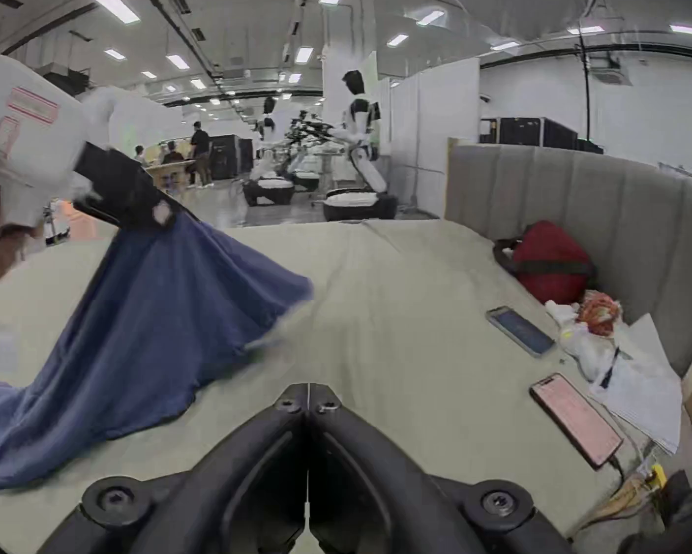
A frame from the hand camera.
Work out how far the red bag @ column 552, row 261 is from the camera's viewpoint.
The depth is 53.7 cm.
